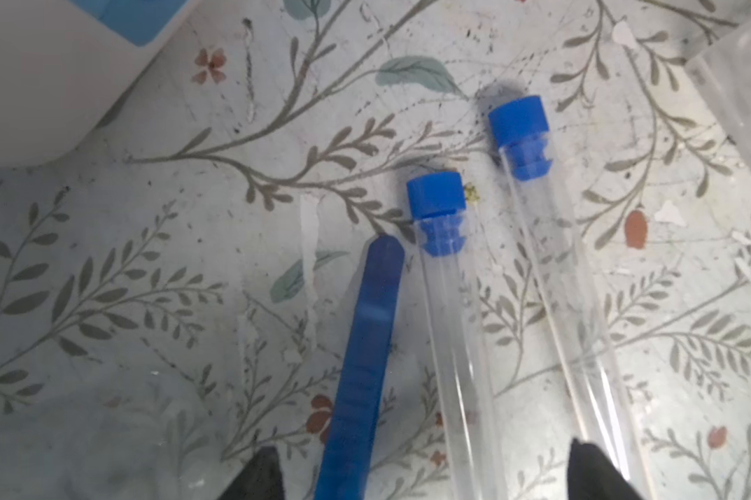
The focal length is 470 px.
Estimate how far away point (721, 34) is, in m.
0.145
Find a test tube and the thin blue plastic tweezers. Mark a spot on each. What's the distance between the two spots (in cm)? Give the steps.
Test tube: pixel (435, 192), depth ~ 12.7 cm
Thin blue plastic tweezers: pixel (347, 457), depth ~ 11.7 cm
Offset in the image plane ~ 6.6 cm
Depth offset = 12.7 - 11.7 = 1.0 cm
Straight-line distance = sqrt(offset in the image plane**2 + depth offset**2) = sqrt(6.6**2 + 1.0**2) = 6.7 cm
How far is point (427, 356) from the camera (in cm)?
13.6
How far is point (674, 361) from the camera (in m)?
0.138
